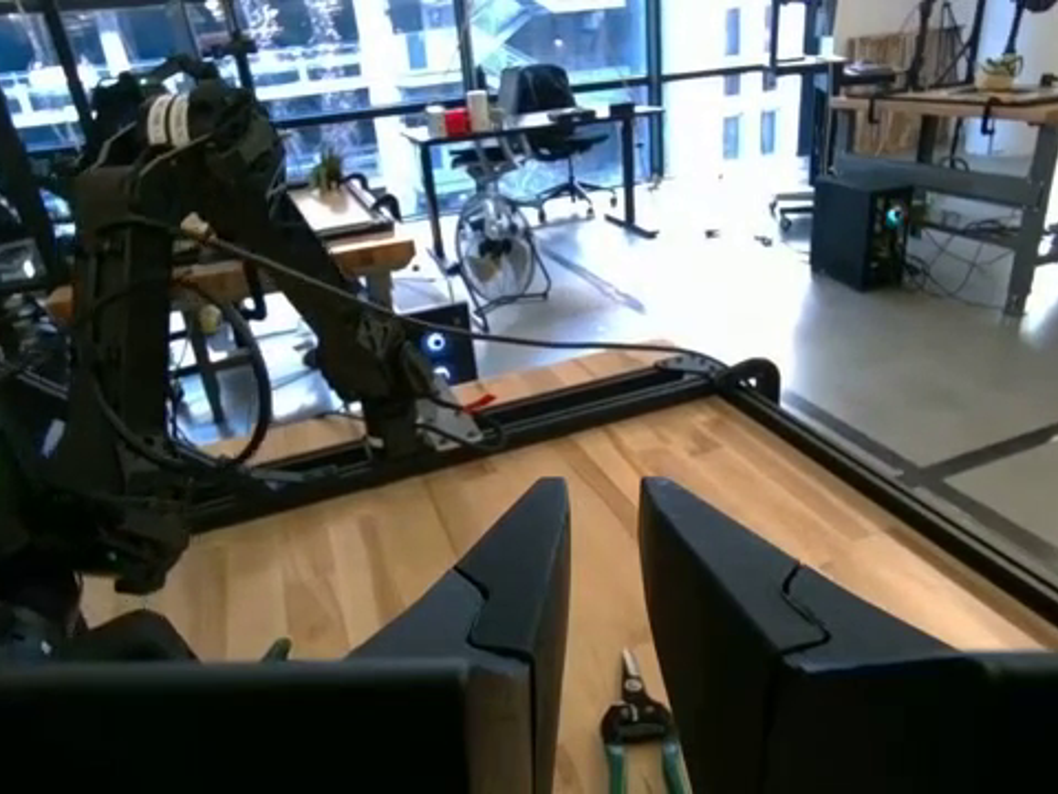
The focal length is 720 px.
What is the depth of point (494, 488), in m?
0.694
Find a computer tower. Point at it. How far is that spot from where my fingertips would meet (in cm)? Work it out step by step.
Where the fingertips would meet: pixel (616, 512), depth ≈ 10.9 cm
Computer tower: pixel (862, 206), depth ≈ 330.9 cm
Ahead = object depth − fingertip depth = 330.9 − 10.9 = 320.0 cm
Right of the fingertips ≈ 145.0 cm
Down from the fingertips ≈ -86.9 cm
Straight-line distance = √(ahead² + right² + down²) = √(320.0² + 145.0² + (-86.9)²) = 361.9 cm
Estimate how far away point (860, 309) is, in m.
3.246
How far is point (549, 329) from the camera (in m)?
3.322
